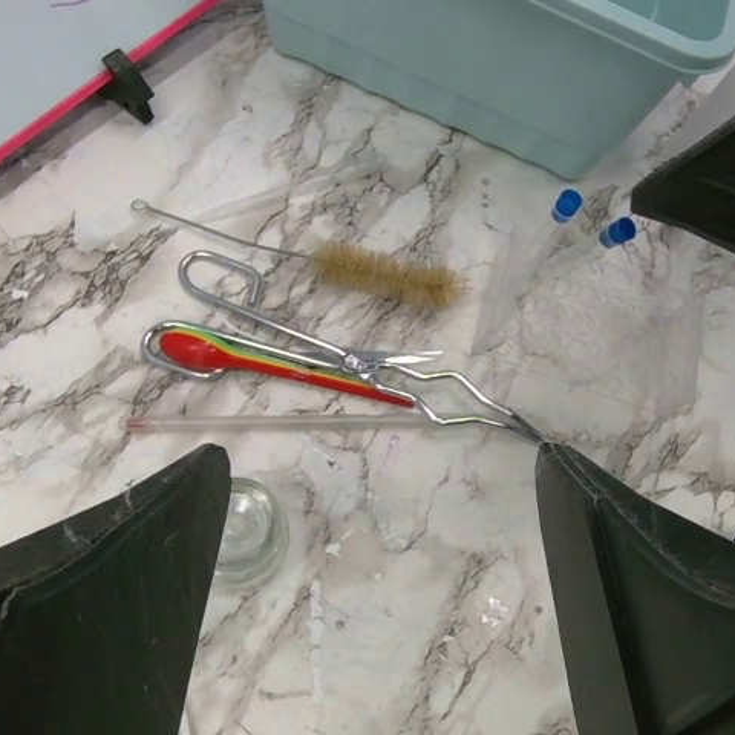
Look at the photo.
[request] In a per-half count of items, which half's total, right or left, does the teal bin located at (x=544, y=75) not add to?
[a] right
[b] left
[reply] [b] left
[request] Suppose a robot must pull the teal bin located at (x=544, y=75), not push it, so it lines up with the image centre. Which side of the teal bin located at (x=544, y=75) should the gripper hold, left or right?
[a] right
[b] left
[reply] [b] left
